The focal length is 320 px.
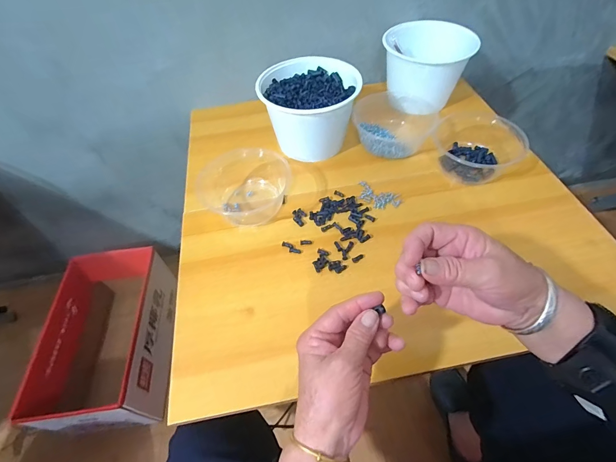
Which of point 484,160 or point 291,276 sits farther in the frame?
point 484,160

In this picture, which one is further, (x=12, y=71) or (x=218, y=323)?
(x=12, y=71)

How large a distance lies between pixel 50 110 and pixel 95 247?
43.9 cm

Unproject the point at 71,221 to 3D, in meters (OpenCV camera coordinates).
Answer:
(-0.629, -0.025, 0.854)

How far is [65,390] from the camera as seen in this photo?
719 millimetres

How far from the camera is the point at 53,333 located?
712mm

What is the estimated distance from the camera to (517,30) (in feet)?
2.073

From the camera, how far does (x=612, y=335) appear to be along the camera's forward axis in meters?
0.237

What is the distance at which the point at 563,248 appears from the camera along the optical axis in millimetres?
422

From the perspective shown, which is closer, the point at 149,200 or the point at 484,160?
the point at 484,160

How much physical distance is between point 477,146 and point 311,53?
0.351 meters

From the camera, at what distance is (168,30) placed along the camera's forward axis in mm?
554

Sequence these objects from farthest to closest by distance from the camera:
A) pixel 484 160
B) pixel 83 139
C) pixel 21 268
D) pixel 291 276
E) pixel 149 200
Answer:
pixel 21 268 → pixel 149 200 → pixel 83 139 → pixel 484 160 → pixel 291 276

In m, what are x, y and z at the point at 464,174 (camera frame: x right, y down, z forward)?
(0.245, -0.089, 0.503)

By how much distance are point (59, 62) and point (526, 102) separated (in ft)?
3.147

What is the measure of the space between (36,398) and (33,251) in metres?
0.454

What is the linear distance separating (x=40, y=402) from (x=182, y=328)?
1.746ft

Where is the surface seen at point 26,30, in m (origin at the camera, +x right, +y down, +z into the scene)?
(-0.439, -0.314, 0.501)

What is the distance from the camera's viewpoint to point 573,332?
24.2cm

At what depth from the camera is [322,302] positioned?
40.6 centimetres

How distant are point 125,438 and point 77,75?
79.3cm

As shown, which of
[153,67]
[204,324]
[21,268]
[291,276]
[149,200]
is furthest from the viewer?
[21,268]

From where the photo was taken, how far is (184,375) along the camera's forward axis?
35.1 centimetres
